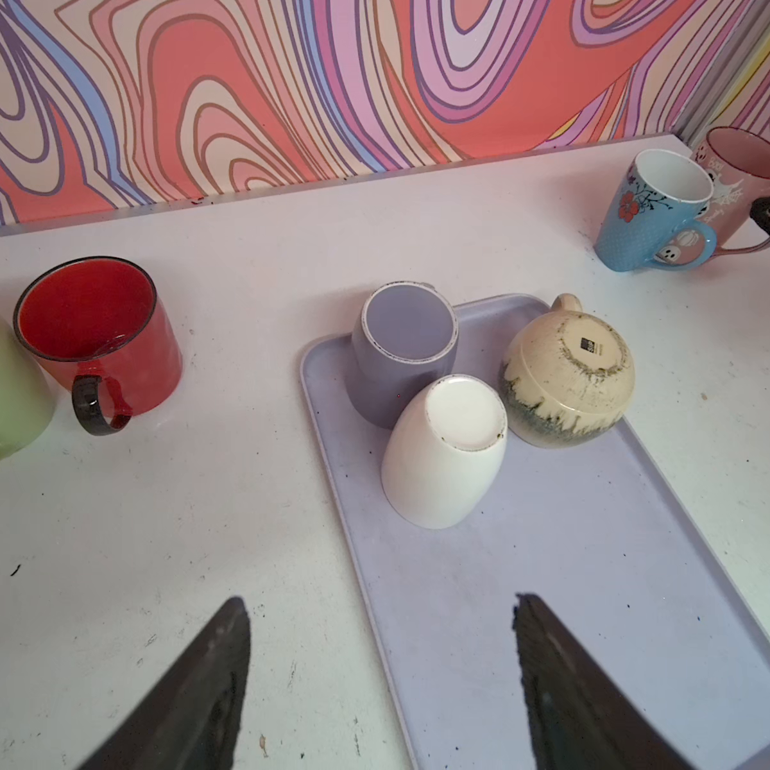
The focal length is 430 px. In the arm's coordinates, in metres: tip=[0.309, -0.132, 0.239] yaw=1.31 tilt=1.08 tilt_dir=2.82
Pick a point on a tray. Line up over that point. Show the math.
Tray: at (582, 533)
Going straight down, the gripper lands at: (337, 676)
Gap right in the image ≈ 0.191 m
Gap up in the image ≈ 0.088 m
Image right, in the arm's axes = (cos(yaw), sin(yaw)) = (cos(1.31), sin(1.31)) = (0.258, 0.966)
Image up, in the arm's axes = (-sin(yaw), cos(yaw)) = (-0.966, 0.258)
Move = gap right × image right + gap up × image up = 0.191 × (0.258, 0.966) + 0.088 × (-0.966, 0.258) = (-0.036, 0.207) m
Target = tip + move = (0.309, -0.132) + (-0.036, 0.207) = (0.273, 0.075) m
Length of the move = √((-0.036)² + 0.207²) = 0.210 m
Lined up before moving (within 0.02 m)? 0.210 ≥ 0.02, so no
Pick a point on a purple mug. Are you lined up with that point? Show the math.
Purple mug: at (407, 330)
Going straight down, the gripper lands at: (337, 676)
Gap right in the image ≈ 0.037 m
Gap up in the image ≈ 0.197 m
Image right, in the arm's axes = (cos(yaw), sin(yaw)) = (cos(1.31), sin(1.31)) = (0.258, 0.966)
Image up, in the arm's axes = (-sin(yaw), cos(yaw)) = (-0.966, 0.258)
Move = gap right × image right + gap up × image up = 0.037 × (0.258, 0.966) + 0.197 × (-0.966, 0.258) = (-0.181, 0.087) m
Target = tip + move = (0.309, -0.132) + (-0.181, 0.087) = (0.128, -0.045) m
Length of the move = √((-0.181)² + 0.087²) = 0.201 m
Lined up (within 0.02 m)? 0.201 ≥ 0.02, so no
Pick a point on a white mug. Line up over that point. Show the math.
White mug: at (450, 434)
Going straight down, the gripper lands at: (337, 676)
Gap right in the image ≈ 0.058 m
Gap up in the image ≈ 0.111 m
Image right, in the arm's axes = (cos(yaw), sin(yaw)) = (cos(1.31), sin(1.31)) = (0.258, 0.966)
Image up, in the arm's axes = (-sin(yaw), cos(yaw)) = (-0.966, 0.258)
Move = gap right × image right + gap up × image up = 0.058 × (0.258, 0.966) + 0.111 × (-0.966, 0.258) = (-0.092, 0.085) m
Target = tip + move = (0.309, -0.132) + (-0.092, 0.085) = (0.217, -0.047) m
Length of the move = √((-0.092)² + 0.085²) = 0.125 m
Lined up before moving (within 0.02 m)? 0.125 ≥ 0.02, so no
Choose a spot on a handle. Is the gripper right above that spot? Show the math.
Handle: at (86, 389)
Going straight down, the gripper lands at: (337, 676)
Gap right in the image ≈ -0.170 m
Gap up in the image ≈ 0.141 m
Image right, in the arm's axes = (cos(yaw), sin(yaw)) = (cos(1.31), sin(1.31)) = (0.258, 0.966)
Image up, in the arm's axes = (-sin(yaw), cos(yaw)) = (-0.966, 0.258)
Move = gap right × image right + gap up × image up = -0.170 × (0.258, 0.966) + 0.141 × (-0.966, 0.258) = (-0.180, -0.128) m
Target = tip + move = (0.309, -0.132) + (-0.180, -0.128) = (0.129, -0.260) m
Length of the move = √((-0.180)² + (-0.128)²) = 0.221 m
Lined up (within 0.02 m)? 0.221 ≥ 0.02, so no
